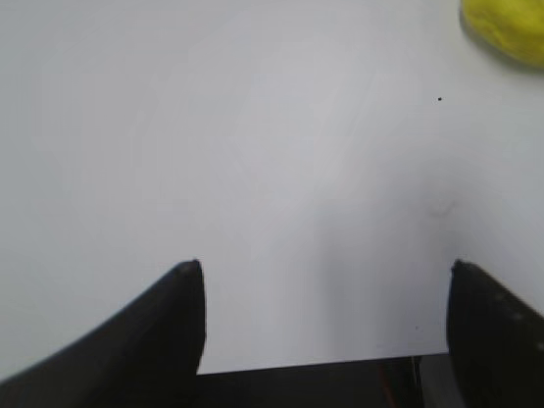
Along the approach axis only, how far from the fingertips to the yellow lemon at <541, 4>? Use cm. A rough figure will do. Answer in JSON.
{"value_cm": 15}
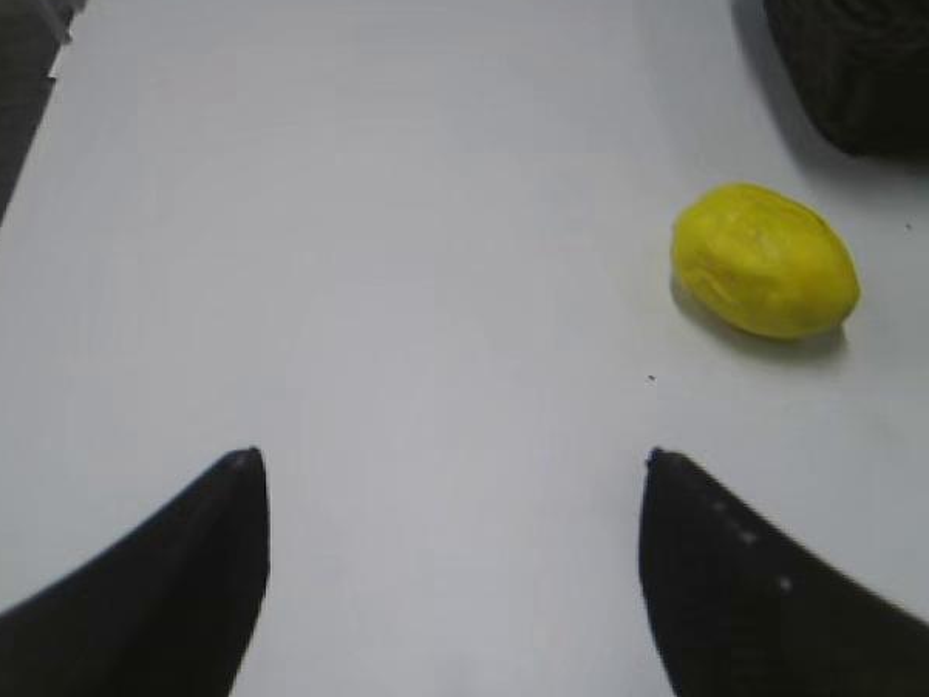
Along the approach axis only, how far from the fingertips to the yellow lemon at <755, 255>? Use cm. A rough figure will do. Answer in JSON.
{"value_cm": 22}
